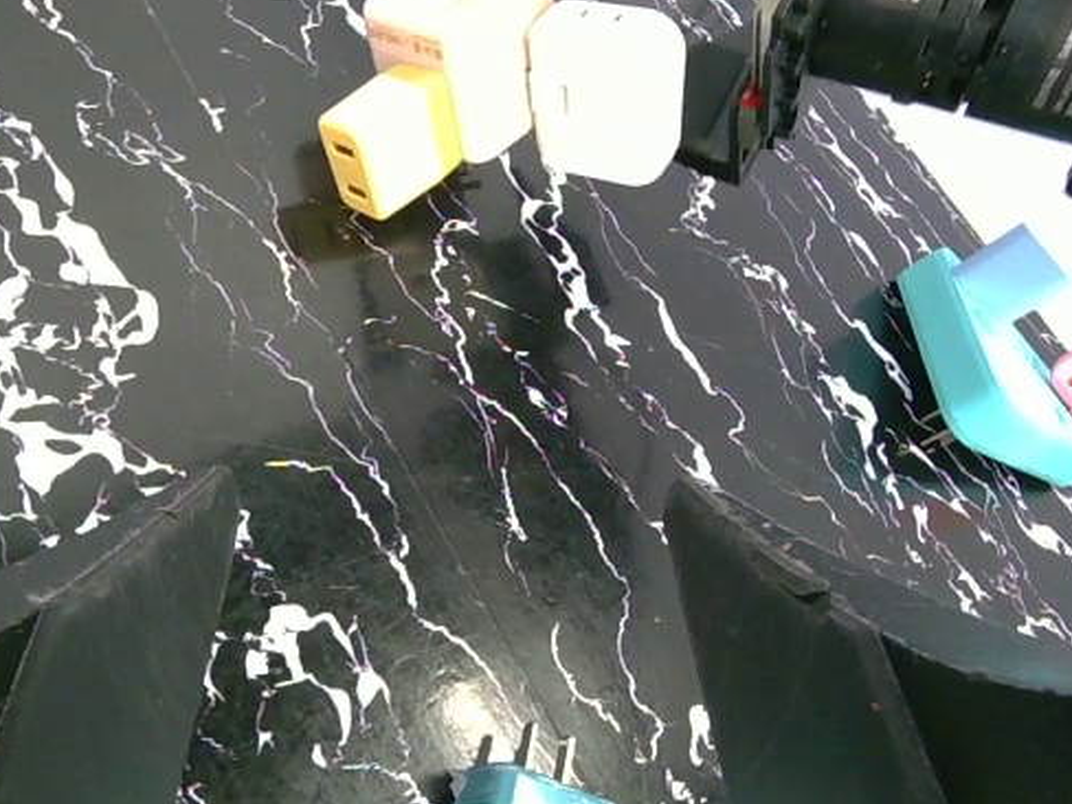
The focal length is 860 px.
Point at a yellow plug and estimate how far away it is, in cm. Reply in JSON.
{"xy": [389, 139], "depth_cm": 30.3}
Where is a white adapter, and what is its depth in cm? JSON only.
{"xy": [605, 62], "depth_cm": 31.0}
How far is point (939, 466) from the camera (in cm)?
44.4
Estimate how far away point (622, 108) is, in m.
0.318
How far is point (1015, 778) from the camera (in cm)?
5.7
